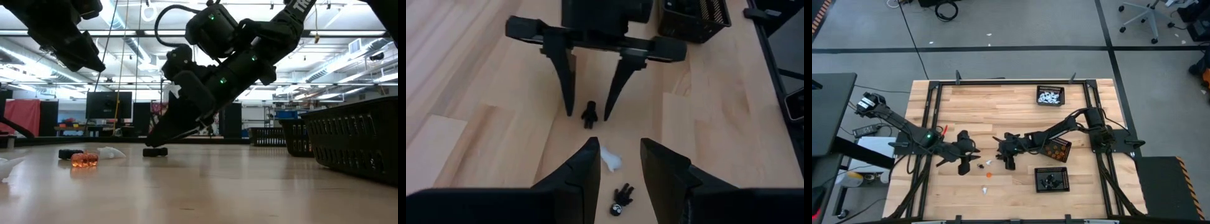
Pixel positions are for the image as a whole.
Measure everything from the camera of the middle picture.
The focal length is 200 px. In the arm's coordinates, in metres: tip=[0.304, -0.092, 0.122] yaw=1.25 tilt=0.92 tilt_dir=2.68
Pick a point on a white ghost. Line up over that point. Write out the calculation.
White ghost: pixel (610, 158)
Spot straight below the gripper: (595, 193)
Error right in the image ≈ 0.016 m
Error up in the image ≈ 0.038 m
Image right, in the arm's axes = (cos(yaw), sin(yaw)) = (cos(1.25), sin(1.25)) = (0.315, 0.949)
Image up, in the arm's axes = (-sin(yaw), cos(yaw)) = (-0.949, 0.315)
Move = error right × image right + error up × image up = 0.016 × (0.315, 0.949) + 0.038 × (-0.949, 0.315) = (-0.031, 0.027) m
Target = tip + move = (0.304, -0.092) + (-0.031, 0.027) = (0.273, -0.065) m
Distance to move = √((-0.031)² + 0.027²) = 0.041 m
Lined up already (within 0.02 m)? 0.041 ≥ 0.02, so no
